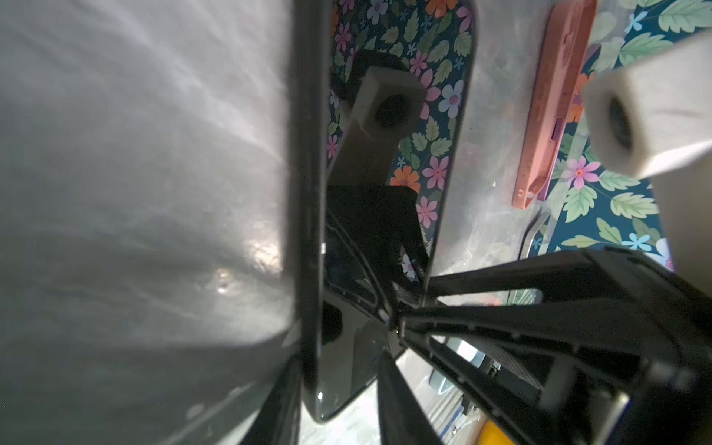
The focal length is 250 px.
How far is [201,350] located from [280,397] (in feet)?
0.083

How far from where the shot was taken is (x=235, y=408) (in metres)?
0.082

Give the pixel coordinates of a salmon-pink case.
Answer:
(551, 100)

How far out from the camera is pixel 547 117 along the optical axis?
0.723ft

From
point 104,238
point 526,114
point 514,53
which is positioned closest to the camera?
point 104,238

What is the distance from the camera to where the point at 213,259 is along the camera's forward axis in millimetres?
63

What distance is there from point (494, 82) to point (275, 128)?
137mm

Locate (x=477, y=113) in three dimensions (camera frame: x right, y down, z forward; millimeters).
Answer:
(74, -57, 135)

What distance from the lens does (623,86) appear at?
71 millimetres

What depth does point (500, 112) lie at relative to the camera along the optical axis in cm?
15.6

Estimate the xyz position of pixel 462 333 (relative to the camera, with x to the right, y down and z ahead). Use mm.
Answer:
(48, 41, 99)

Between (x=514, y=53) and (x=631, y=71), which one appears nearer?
(x=631, y=71)

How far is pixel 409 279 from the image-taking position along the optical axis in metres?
0.124

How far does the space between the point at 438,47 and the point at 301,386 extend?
0.404 feet

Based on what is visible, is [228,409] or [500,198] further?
[500,198]

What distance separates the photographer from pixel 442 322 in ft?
0.343

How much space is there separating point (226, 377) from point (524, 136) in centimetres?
25.3

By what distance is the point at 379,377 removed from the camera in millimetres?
86
